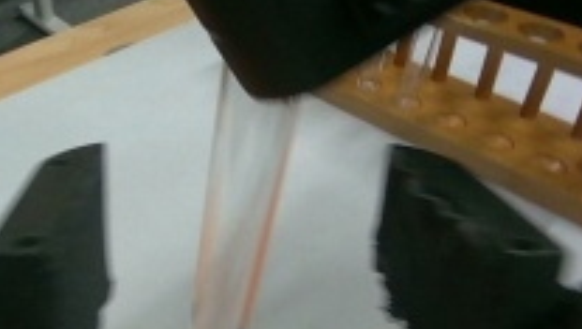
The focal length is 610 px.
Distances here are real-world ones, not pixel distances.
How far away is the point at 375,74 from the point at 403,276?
0.344m

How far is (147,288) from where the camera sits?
0.289m

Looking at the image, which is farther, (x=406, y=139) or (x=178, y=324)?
(x=406, y=139)

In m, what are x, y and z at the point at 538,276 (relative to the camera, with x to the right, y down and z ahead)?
(0.029, 0.013, 0.078)

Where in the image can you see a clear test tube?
(240, 215)

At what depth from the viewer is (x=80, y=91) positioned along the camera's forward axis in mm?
421

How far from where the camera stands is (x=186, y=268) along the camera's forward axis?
0.990 ft

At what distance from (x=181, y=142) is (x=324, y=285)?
139 mm

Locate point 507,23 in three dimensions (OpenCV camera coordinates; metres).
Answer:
(0.110, -0.073, 0.342)

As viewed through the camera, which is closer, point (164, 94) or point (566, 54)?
point (566, 54)

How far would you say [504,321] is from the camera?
0.080 metres

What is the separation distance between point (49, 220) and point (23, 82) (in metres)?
0.431

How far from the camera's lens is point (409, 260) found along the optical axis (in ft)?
0.318

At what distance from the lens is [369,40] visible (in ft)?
0.282

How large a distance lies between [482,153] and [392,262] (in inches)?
11.24

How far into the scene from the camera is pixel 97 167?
9.8cm

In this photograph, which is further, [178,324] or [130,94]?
[130,94]

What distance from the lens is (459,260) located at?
0.276ft
